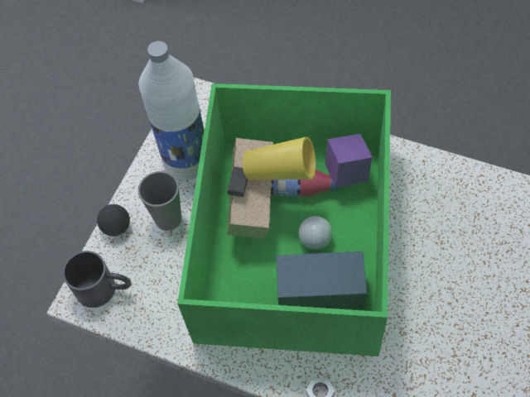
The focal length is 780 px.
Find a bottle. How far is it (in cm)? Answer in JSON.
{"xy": [172, 112], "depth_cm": 125.0}
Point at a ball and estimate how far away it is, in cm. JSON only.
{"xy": [315, 232], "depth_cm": 129.7}
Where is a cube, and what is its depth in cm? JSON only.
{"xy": [348, 160], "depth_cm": 130.6}
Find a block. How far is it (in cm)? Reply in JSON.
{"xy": [238, 183], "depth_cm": 126.6}
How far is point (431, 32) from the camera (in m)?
2.355
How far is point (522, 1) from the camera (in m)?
2.397
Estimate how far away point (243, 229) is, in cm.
128.2
